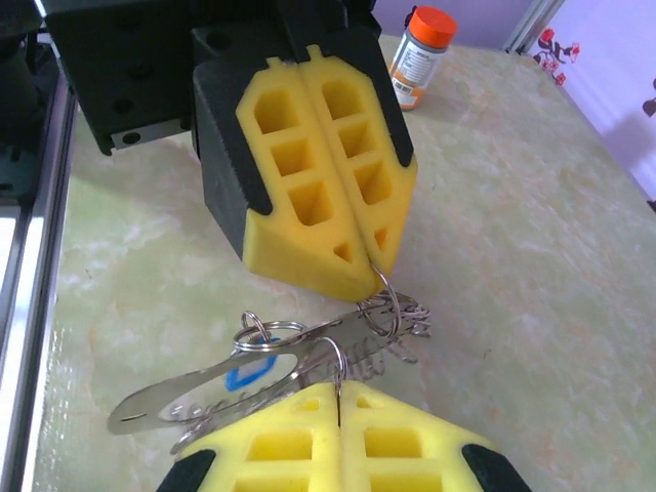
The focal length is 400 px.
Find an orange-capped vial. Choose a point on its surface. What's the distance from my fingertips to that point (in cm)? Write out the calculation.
Where the fingertips would meet: pixel (338, 403), depth ≈ 9.3 cm
Orange-capped vial: pixel (432, 30), depth ≈ 42.8 cm
Forward = object depth - fingertip depth = 42.8 - 9.3 = 33.5 cm
Right of the fingertips ≈ 10.8 cm
Down from the fingertips ≈ -27.0 cm
Straight-line distance = sqrt(forward^2 + right^2 + down^2) = sqrt(33.5^2 + 10.8^2 + (-27.0)^2) = 44.4 cm
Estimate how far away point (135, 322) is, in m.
0.285
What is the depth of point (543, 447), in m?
0.317
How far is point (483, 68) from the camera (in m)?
0.643
